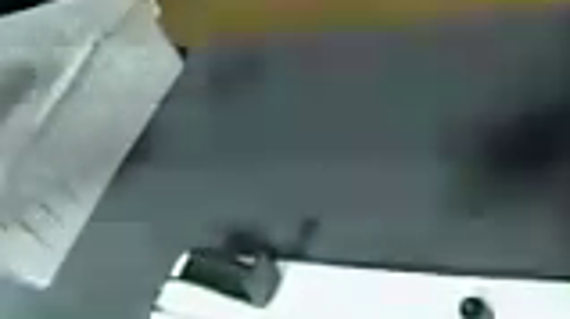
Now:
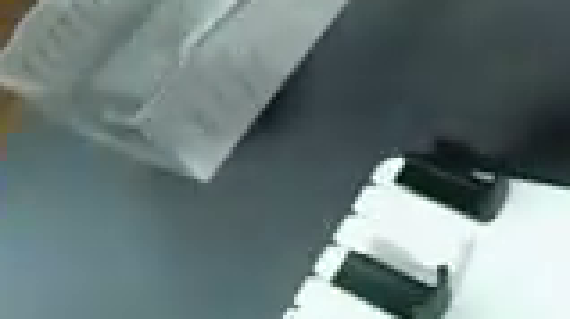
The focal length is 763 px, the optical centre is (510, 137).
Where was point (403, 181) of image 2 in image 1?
[186, 274]
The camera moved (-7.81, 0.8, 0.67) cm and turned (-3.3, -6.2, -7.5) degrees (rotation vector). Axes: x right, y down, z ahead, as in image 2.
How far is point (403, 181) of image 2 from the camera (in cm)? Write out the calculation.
Match in image 1: (186, 274)
Lens distortion: too large to triangulate
Depth by eye ≈ 36.9 cm
